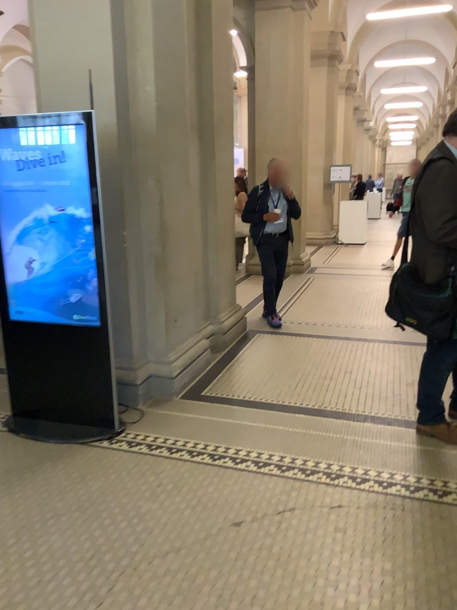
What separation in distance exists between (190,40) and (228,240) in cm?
171

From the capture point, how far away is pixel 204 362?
13.4ft

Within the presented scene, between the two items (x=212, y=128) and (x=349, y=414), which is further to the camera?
(x=212, y=128)

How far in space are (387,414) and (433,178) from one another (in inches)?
59.8

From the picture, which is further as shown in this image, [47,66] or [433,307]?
[47,66]

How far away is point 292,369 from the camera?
159 inches

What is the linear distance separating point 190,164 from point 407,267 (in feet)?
7.18

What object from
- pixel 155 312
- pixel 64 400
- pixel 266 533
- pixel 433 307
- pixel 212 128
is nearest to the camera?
pixel 266 533

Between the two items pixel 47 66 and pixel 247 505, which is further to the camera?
pixel 47 66

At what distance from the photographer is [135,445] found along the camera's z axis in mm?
2881

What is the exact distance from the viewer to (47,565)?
198cm

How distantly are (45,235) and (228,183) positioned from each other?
2.08 m

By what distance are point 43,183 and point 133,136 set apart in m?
0.67

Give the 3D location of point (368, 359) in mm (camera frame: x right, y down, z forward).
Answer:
(1149, 466, 4164)

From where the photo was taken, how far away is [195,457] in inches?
108

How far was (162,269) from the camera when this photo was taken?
11.3ft

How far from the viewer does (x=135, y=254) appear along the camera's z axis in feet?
11.0

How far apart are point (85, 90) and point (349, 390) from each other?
264 centimetres

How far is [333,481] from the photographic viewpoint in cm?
251

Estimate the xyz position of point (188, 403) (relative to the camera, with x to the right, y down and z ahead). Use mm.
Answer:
(-282, 677, 3441)

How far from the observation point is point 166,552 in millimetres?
2039

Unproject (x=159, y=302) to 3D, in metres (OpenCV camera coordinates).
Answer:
(-0.48, 0.00, 3.46)

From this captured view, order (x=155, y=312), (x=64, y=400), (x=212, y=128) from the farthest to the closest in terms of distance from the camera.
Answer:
(x=212, y=128)
(x=155, y=312)
(x=64, y=400)
